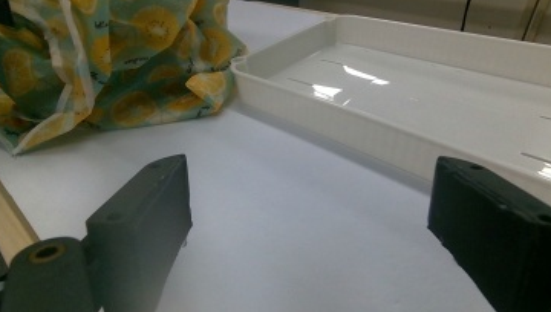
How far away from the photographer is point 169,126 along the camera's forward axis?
322 mm

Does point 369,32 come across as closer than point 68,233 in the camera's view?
No

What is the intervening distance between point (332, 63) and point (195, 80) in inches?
6.84

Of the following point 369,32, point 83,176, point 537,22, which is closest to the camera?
point 83,176

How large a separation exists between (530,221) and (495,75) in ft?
1.15

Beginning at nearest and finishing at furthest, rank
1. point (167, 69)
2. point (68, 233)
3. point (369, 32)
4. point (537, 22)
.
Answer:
point (68, 233) < point (167, 69) < point (369, 32) < point (537, 22)

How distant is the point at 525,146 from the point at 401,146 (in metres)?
0.10

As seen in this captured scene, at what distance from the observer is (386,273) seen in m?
0.18

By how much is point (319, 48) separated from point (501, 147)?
25.1 centimetres

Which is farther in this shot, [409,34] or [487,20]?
[487,20]

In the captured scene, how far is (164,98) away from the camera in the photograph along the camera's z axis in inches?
13.46

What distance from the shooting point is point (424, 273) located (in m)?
0.18

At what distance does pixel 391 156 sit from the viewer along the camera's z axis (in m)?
0.25

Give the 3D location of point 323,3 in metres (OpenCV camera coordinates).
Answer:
(0.255, -0.804, 1.741)

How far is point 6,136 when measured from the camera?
1.055 feet

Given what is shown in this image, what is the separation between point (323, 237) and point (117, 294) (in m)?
0.15

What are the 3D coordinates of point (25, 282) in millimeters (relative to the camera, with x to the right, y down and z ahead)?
(-41, 21, 55)

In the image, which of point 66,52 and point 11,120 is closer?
point 66,52

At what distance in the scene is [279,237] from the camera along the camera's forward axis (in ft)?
0.69

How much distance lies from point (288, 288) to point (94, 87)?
229mm

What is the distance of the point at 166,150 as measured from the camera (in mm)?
293

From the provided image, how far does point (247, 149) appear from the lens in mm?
285

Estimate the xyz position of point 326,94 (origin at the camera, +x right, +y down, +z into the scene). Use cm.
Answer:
(5.3, -6.4, 34.3)
